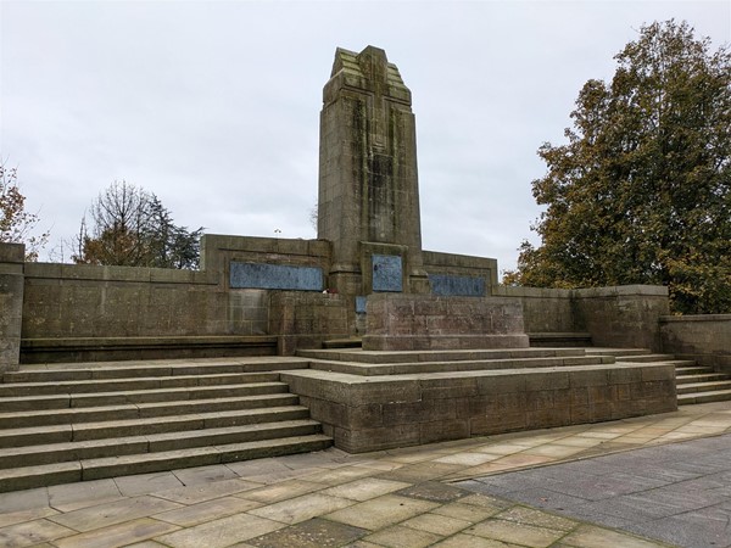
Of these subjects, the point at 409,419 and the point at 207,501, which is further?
the point at 409,419

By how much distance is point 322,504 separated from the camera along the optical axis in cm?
480

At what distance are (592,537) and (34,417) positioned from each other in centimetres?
675

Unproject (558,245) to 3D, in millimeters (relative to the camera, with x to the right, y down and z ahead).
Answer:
(8706, -1291, 23406)

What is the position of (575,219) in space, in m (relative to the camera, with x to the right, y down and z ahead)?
(9.11, -2.35, 22.52)

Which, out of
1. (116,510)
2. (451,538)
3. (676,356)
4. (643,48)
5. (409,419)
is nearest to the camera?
(451,538)

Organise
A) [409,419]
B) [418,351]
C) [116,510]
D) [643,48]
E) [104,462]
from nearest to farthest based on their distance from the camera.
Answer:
[116,510] < [104,462] < [409,419] < [418,351] < [643,48]

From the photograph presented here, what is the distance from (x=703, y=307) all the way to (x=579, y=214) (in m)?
6.09

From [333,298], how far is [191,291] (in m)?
3.31

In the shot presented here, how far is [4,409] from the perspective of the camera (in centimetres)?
701

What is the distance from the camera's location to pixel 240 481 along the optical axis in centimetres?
586

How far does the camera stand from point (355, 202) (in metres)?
13.9

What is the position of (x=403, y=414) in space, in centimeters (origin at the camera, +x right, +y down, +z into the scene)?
(54, 199, 735)

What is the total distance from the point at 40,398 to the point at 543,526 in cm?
672

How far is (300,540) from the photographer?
393 cm

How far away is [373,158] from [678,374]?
31.8ft

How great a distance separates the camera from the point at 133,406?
7.51 m

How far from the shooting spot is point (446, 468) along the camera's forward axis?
607 cm

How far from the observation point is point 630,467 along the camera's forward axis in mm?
5875

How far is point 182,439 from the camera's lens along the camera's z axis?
6.87 metres

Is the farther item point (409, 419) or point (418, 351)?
point (418, 351)

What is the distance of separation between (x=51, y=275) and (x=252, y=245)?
430 centimetres

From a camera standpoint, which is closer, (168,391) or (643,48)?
(168,391)
